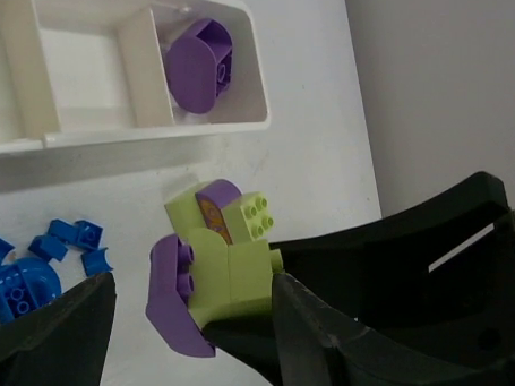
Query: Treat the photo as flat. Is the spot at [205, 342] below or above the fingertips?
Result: Below.
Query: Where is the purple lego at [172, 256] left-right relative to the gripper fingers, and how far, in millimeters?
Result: 13 millimeters left.
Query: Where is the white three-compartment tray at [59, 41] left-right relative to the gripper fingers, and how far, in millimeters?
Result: 93 millimeters left.
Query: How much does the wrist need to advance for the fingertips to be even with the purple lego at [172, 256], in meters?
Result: 0.033 meters.
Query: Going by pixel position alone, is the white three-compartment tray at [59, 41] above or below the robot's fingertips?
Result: Above.
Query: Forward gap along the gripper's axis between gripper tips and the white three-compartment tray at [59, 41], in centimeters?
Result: 18.9 centimeters.
